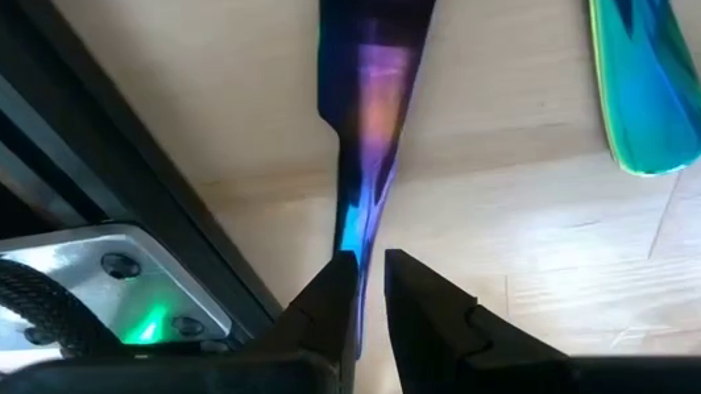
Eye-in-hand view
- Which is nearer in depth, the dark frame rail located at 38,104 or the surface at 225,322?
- The dark frame rail located at 38,104.
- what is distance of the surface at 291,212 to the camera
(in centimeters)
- 12.2cm.
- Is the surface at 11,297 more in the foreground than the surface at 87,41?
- No.
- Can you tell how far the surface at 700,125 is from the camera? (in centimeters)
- 9.4cm.
